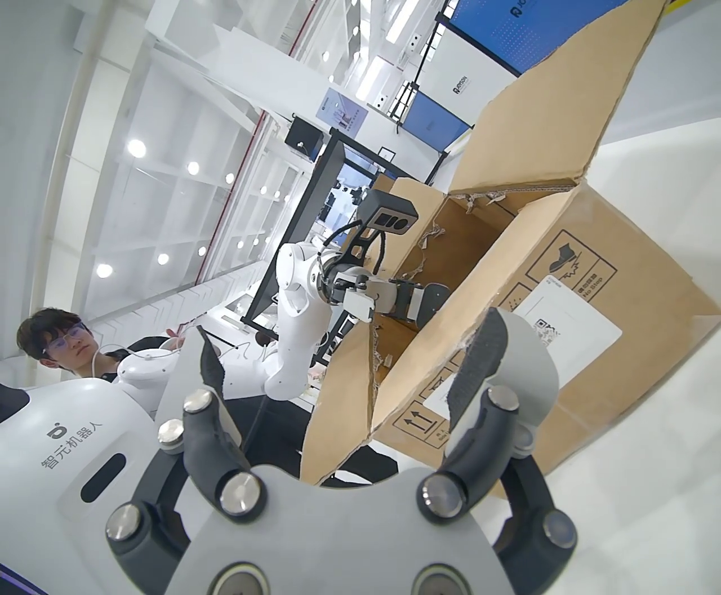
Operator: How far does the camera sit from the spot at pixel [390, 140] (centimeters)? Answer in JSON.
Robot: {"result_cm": 391.3}
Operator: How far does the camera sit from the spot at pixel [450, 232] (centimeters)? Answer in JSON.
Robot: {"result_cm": 43.8}
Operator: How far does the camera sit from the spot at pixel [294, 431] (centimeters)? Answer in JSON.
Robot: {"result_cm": 96.4}
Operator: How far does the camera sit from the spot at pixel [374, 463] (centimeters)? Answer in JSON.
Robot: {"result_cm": 102.6}
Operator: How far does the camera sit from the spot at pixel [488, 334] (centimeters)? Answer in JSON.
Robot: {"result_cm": 8.8}
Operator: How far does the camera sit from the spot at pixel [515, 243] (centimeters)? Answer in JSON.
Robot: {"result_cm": 18.6}
